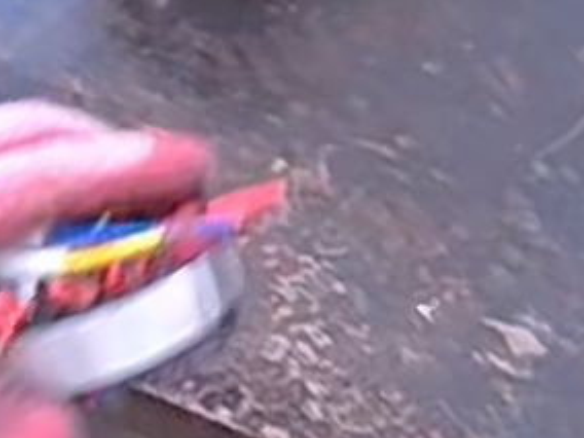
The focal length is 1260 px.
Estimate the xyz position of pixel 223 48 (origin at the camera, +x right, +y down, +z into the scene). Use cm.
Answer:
(-2.9, -7.2, 53.3)

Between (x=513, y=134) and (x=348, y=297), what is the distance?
0.106 meters

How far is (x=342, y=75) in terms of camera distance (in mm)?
534

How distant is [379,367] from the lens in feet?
1.549

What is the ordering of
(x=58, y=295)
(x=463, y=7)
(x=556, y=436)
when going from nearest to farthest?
1. (x=58, y=295)
2. (x=556, y=436)
3. (x=463, y=7)

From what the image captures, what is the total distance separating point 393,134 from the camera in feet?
1.717

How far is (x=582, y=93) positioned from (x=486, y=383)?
144 millimetres

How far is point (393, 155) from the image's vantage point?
51.7cm

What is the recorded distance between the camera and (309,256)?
1.609 ft

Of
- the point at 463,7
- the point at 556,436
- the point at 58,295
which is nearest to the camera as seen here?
the point at 58,295

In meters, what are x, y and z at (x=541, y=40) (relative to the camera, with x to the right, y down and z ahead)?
(0.108, -0.078, 0.555)

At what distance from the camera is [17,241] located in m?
0.305

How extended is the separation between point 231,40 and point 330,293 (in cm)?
12.3

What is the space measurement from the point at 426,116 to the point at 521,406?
0.420 feet

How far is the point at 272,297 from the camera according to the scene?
0.479 metres

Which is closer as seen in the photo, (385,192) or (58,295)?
(58,295)

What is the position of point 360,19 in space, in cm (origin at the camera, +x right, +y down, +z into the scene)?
(3.0, -8.7, 54.9)

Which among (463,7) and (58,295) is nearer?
(58,295)

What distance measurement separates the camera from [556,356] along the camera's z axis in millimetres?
484

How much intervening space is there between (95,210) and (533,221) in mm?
249

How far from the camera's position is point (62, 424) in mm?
276

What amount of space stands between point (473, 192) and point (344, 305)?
0.251ft
